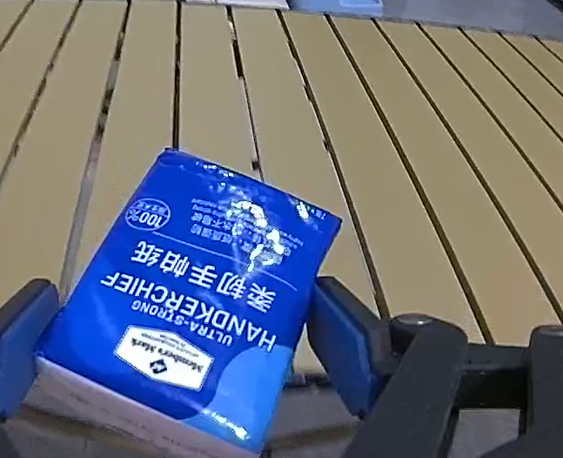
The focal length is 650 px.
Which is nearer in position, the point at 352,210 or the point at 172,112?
the point at 352,210

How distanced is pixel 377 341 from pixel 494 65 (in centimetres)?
67.1

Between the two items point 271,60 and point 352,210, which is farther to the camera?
point 271,60

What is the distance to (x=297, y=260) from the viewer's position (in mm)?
155

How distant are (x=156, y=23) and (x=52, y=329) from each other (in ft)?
2.00

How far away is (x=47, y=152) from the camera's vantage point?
45.3 cm

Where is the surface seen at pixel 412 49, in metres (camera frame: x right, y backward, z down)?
(0.153, -0.714, -0.200)

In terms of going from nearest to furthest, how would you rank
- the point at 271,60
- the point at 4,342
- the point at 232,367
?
the point at 4,342, the point at 232,367, the point at 271,60

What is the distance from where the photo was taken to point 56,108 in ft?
1.66

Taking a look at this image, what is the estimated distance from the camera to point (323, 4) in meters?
1.97

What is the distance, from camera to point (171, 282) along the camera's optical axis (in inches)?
5.61

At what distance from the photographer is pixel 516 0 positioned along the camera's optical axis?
112.40 inches

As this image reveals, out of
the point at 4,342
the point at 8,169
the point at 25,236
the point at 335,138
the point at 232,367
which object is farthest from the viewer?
the point at 335,138

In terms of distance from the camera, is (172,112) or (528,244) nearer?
(528,244)

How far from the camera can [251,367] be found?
5.31 inches

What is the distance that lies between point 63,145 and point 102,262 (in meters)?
0.35

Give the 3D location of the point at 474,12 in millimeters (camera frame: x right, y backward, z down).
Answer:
(857, -2613, -898)

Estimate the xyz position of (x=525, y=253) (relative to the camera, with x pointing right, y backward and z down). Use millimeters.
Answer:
(170, -432, 21)

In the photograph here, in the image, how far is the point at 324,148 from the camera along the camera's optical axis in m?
0.51

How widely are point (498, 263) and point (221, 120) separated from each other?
0.25 metres

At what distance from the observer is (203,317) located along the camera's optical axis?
5.44 inches

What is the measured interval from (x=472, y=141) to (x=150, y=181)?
445 millimetres

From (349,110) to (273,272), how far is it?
0.43 m
